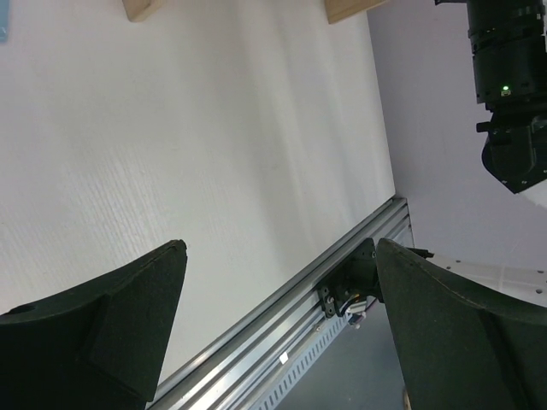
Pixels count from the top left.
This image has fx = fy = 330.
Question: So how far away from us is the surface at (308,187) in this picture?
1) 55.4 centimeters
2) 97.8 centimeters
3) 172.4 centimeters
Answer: 1) 55.4 centimeters

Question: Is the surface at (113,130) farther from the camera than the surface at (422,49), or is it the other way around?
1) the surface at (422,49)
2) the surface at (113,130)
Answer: 1) the surface at (422,49)

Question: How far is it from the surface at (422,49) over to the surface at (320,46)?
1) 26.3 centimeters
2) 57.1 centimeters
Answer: 1) 26.3 centimeters

